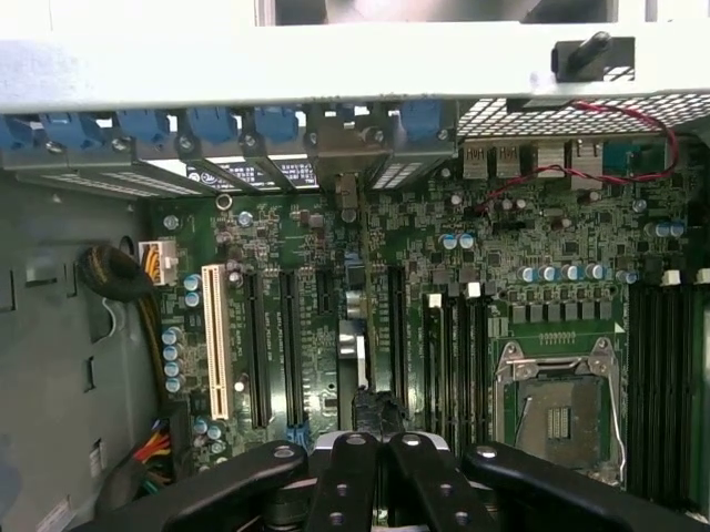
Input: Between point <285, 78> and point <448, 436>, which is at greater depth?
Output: point <448, 436>
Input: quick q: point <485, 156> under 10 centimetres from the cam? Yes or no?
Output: no
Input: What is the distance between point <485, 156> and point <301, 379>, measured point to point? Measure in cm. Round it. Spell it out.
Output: sixteen centimetres
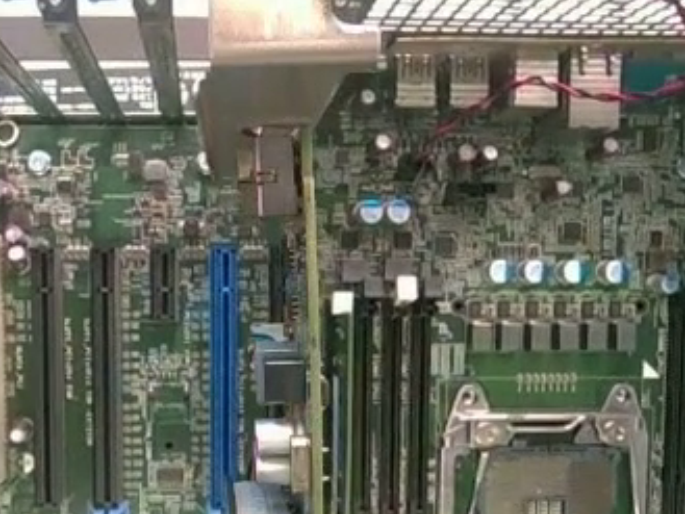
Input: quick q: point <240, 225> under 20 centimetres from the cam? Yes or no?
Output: no
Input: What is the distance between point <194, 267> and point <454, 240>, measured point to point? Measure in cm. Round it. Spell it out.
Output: nine centimetres
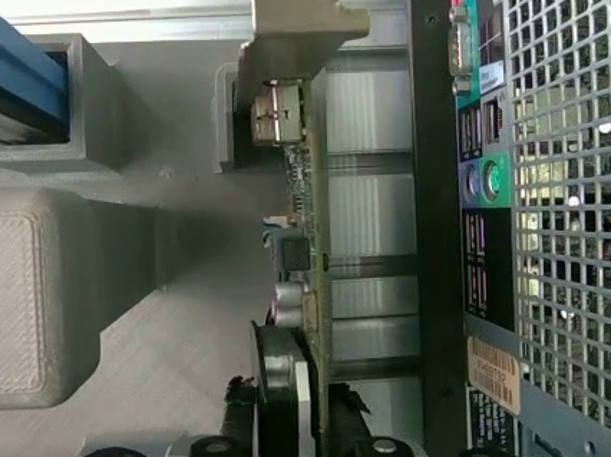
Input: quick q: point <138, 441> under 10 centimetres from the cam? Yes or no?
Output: no
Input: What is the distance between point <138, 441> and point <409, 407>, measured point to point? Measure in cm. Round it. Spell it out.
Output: ten centimetres
